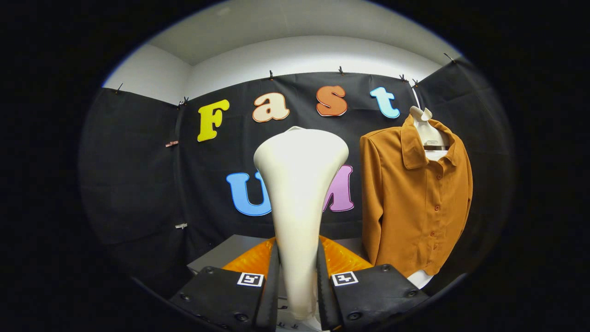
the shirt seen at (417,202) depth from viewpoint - 11 in
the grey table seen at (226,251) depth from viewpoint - 17 in
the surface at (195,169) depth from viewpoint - 37 in
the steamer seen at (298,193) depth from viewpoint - 5 in
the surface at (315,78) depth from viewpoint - 33 in
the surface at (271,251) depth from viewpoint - 4 in
